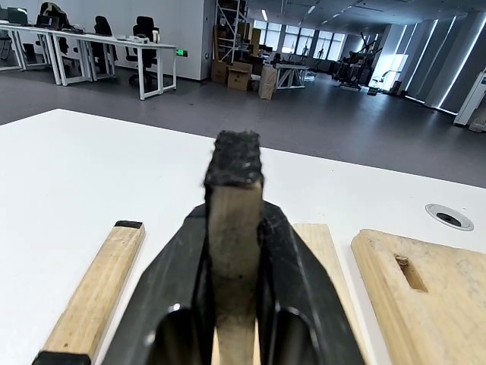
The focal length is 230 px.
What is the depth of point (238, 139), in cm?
6.8
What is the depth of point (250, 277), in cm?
6.3
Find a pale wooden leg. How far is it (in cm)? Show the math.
Position in the image: (234, 220)
Opposite edges: (208, 247), (259, 247)
Size in the image = 259 - 208 = 51 px
Physical size ≈ 1.3 cm
Distance = focal length * physical size / size in the image = 230 * 1.3 / 51 = 5.9 cm
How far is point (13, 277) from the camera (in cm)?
15.9
